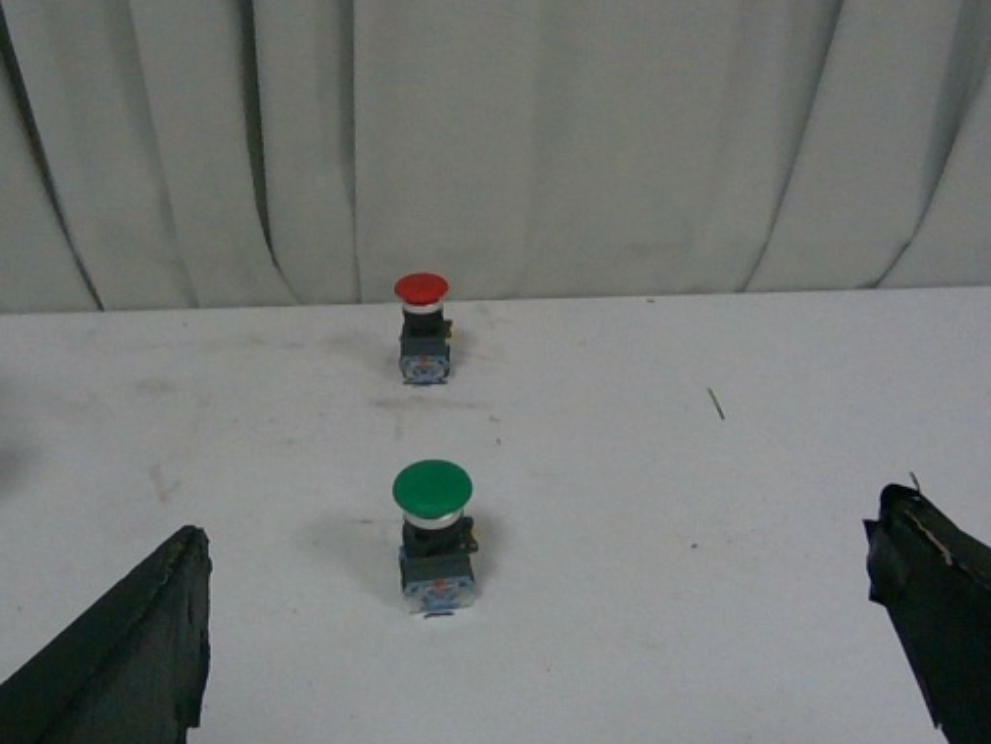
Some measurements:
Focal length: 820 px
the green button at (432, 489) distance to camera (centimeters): 39
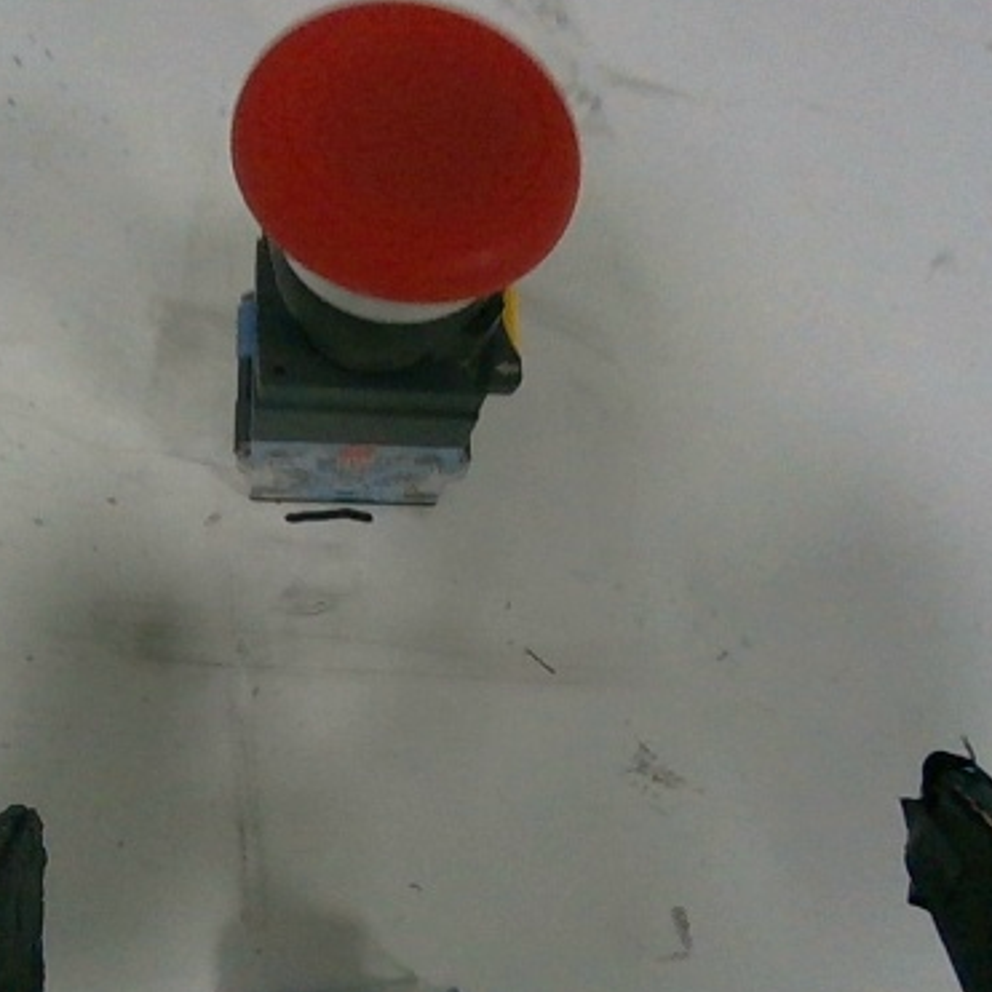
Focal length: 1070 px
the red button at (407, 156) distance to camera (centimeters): 11
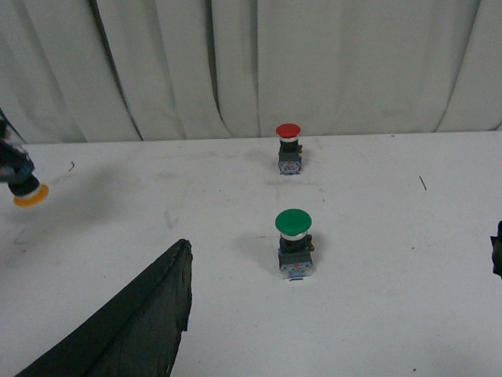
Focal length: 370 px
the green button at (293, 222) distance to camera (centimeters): 39
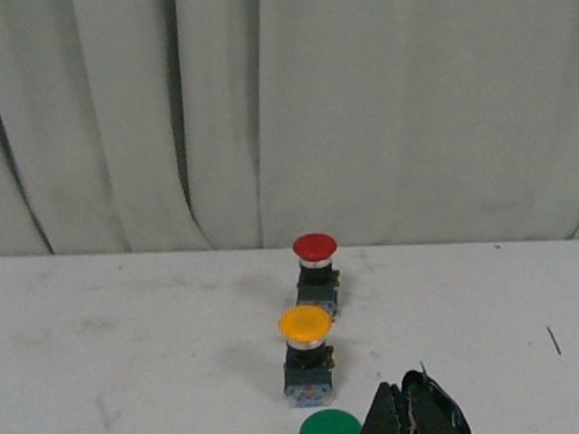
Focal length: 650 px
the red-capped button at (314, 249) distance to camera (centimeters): 56
